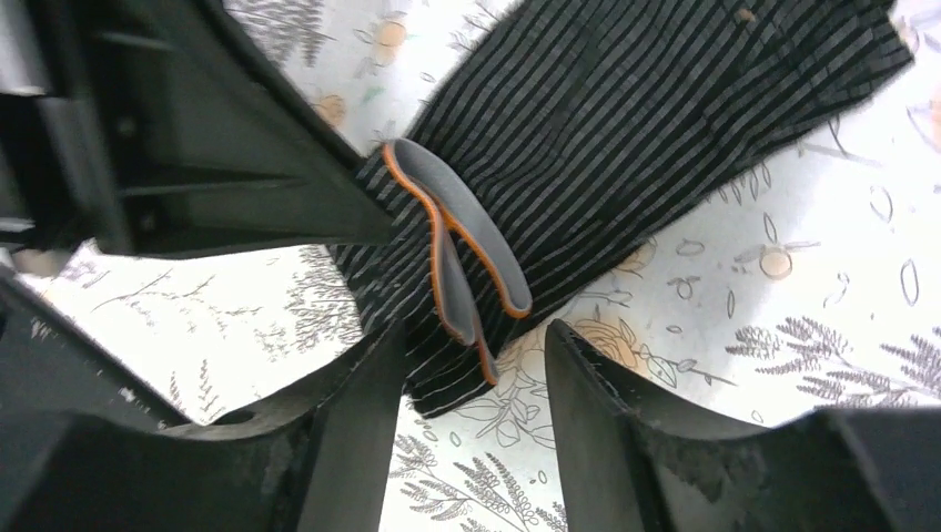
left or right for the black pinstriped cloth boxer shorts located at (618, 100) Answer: right
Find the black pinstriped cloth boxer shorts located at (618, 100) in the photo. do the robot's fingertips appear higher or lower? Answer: lower
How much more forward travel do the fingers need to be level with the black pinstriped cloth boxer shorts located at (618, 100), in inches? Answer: 2.7in
